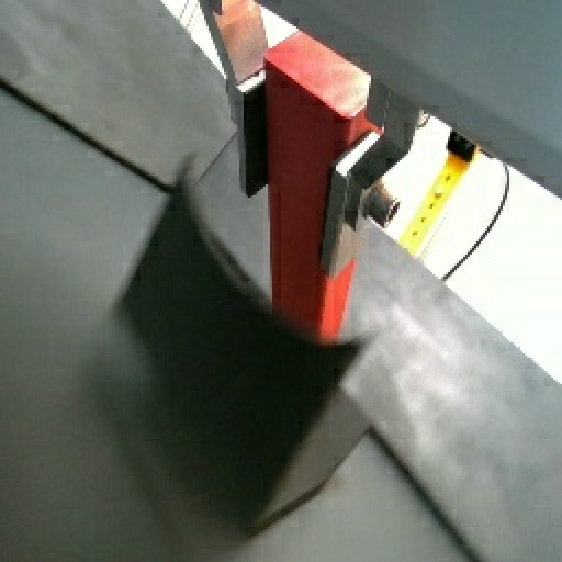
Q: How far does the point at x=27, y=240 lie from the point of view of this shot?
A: 17.5 centimetres.
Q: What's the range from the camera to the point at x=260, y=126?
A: 13.8 centimetres.
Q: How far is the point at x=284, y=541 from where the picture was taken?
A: 14.5 centimetres.
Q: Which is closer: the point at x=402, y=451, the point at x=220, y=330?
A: The point at x=220, y=330.
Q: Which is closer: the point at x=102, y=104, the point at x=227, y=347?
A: The point at x=227, y=347.
